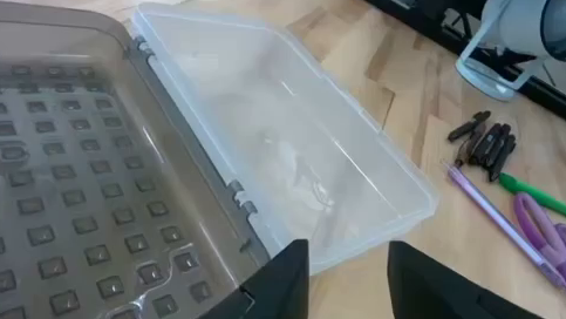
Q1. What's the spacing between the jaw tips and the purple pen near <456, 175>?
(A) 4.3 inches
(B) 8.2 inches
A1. (B)

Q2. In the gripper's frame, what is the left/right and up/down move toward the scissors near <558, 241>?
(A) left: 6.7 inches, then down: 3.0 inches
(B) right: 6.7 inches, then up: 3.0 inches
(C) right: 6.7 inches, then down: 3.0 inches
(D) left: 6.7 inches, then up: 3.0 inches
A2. (C)

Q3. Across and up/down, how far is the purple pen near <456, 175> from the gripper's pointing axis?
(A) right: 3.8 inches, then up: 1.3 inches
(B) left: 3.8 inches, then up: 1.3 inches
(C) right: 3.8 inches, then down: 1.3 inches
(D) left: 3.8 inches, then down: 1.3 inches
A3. (C)

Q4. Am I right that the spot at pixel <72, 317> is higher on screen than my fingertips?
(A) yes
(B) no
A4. (B)

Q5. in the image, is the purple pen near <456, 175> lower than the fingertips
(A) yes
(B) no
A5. (B)

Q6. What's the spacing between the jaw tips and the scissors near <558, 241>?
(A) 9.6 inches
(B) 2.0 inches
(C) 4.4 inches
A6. (A)

